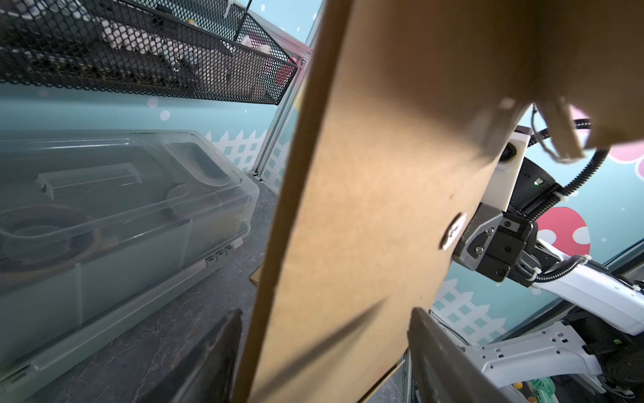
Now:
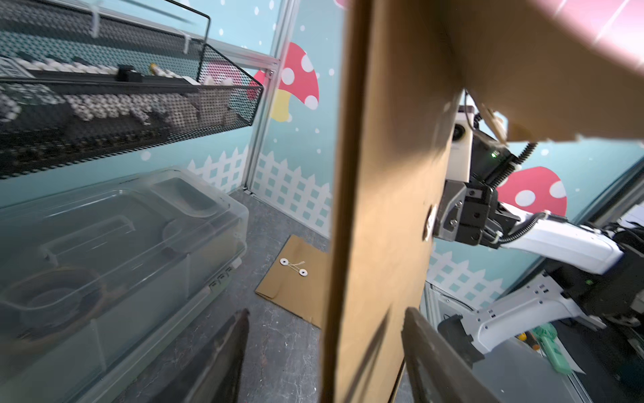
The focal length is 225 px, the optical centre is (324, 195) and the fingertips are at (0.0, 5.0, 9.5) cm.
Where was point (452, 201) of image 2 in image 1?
[484, 225]
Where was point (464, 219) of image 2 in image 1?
[491, 249]
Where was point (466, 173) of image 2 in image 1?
[506, 200]
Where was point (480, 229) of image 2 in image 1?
[508, 265]
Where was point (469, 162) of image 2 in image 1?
[512, 187]
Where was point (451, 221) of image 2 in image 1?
[476, 248]
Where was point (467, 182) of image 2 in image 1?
[504, 211]
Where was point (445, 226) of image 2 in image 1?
[469, 250]
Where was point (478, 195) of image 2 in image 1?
[514, 228]
